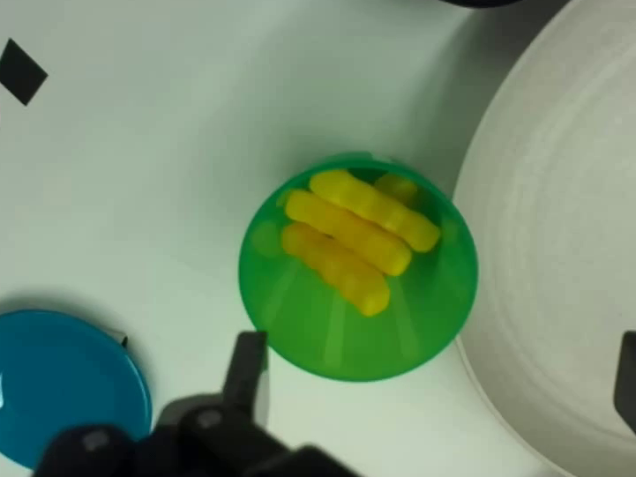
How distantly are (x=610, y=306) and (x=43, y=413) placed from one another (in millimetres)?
275

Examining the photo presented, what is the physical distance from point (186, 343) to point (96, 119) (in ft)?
0.364

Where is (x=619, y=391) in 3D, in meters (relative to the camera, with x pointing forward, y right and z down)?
(0.158, 0.074, 0.038)

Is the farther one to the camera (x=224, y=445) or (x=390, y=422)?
(x=390, y=422)

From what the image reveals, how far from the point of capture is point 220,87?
271 millimetres

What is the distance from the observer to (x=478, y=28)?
25.8 centimetres

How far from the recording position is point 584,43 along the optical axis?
0.785 ft

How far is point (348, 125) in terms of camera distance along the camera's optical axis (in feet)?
0.895

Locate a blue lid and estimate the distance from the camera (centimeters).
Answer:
(51, 383), 31.5 centimeters

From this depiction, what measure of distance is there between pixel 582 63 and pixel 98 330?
23.6cm

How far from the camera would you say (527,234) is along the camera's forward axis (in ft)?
0.894

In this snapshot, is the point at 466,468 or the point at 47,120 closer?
the point at 47,120

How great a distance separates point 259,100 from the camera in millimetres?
272

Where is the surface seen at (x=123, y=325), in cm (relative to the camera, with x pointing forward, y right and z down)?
(30.9, -9.4, 4.2)

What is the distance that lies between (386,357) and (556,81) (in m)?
0.121

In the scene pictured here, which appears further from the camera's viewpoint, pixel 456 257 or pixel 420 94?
pixel 420 94

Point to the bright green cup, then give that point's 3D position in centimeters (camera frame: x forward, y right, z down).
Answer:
(355, 352), at (23.5, 1.4, 4.2)

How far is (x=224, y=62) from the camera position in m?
0.268

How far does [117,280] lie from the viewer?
0.302m
